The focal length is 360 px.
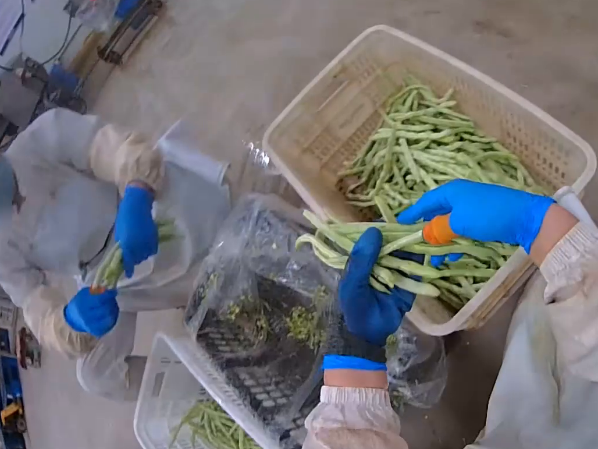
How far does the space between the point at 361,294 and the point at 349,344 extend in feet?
0.175

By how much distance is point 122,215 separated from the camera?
0.634 meters

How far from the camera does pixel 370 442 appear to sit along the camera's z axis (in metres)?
0.281

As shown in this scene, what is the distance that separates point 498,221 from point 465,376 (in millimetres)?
562

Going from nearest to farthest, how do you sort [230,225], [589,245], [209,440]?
[589,245] → [230,225] → [209,440]

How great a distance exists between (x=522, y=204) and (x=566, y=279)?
0.079 meters

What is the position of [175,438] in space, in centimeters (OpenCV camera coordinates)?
(-47.4, 67.6, 100.4)

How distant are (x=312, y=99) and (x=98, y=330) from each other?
0.689 metres

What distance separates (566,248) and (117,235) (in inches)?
28.07

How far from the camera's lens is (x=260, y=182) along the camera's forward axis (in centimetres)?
129.0

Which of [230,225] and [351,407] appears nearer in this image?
[351,407]

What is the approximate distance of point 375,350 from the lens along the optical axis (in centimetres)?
35.7

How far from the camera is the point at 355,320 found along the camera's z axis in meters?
0.352

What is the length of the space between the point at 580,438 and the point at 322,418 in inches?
11.13

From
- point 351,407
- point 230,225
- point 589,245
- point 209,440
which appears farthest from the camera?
point 209,440

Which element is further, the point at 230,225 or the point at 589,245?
the point at 230,225

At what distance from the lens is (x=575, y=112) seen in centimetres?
75.4

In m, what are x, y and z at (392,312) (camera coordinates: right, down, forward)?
(0.099, 0.096, 0.371)

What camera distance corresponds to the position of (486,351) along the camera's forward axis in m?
0.669

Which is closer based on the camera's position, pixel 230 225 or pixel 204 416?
pixel 230 225

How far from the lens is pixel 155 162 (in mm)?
713

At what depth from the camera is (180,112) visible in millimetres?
1908

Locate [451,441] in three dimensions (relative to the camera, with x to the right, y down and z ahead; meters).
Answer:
(0.331, 0.531, 0.699)
